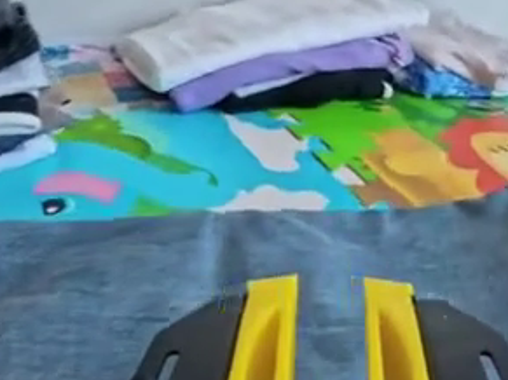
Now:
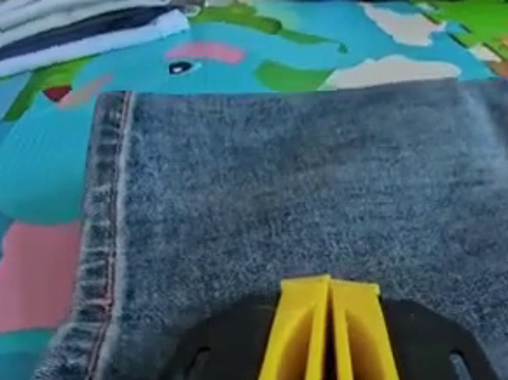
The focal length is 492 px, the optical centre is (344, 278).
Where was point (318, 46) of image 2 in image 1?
[189, 176]
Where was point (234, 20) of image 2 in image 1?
[101, 139]
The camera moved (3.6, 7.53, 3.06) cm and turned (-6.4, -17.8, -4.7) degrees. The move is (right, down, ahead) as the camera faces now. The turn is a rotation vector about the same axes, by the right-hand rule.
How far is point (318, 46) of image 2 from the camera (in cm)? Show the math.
Match in image 1: (189, 176)
Lens distortion: too large to triangulate
Depth ~ 51.8 cm
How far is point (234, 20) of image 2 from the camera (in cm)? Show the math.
Match in image 1: (101, 139)
Lens distortion: too large to triangulate
Depth ~ 57.5 cm
